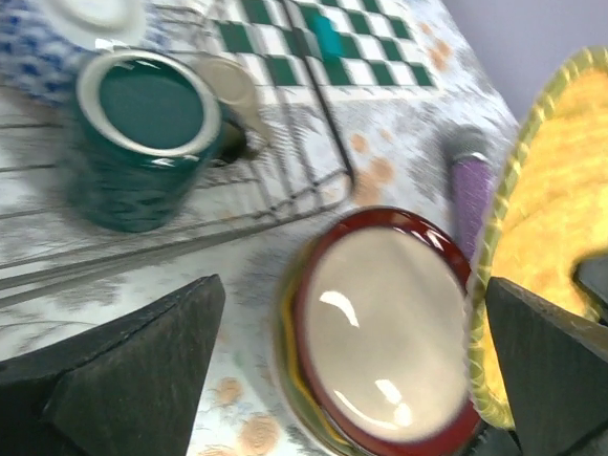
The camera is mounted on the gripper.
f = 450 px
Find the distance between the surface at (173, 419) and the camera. Approximately 11.4 cm.
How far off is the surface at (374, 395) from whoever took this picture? Roughly 32.9 cm from the viewpoint.
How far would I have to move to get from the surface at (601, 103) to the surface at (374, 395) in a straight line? About 24.2 cm.
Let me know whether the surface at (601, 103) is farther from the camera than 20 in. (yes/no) No.
